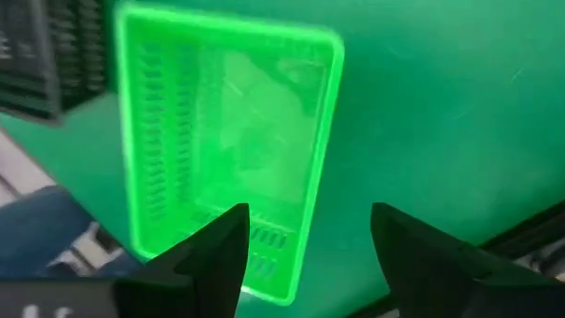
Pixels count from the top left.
Is pixel (488, 144) more in the foreground than pixel (94, 208)?
yes
Compare the depth of pixel (443, 165) and pixel (268, 209); which is closer to the camera?
Going with pixel (443, 165).
Need to know the nearer one: pixel (394, 263) or pixel (479, 245).
Pixel (394, 263) sits closer.
i need the depth for pixel (193, 95)
Report lengths in inches. No need to be exact.
It's about 8 inches away.
